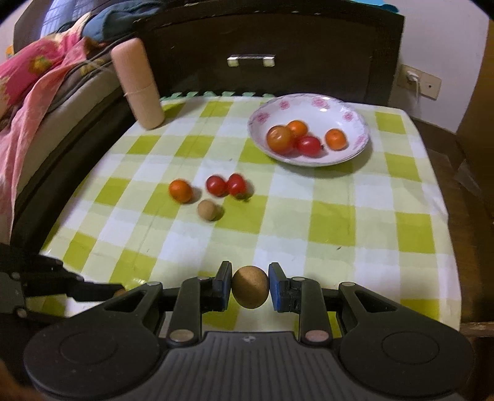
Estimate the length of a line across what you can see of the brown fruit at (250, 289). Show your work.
Physical span ≈ 2.7 cm
Endpoints: (250, 265), (250, 309)
Span in pixels = 309 - 265 = 44 px
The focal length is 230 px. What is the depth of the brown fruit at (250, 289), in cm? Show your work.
Distance = focal length × physical span / span in pixels = 230 × 2.7 / 44 = 14.1 cm
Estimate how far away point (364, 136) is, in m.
0.288
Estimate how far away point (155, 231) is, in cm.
28.0
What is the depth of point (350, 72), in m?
0.335
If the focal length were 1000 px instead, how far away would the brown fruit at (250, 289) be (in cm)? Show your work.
Distance = focal length × physical span / span in pixels = 1000 × 2.7 / 44 = 61.4 cm
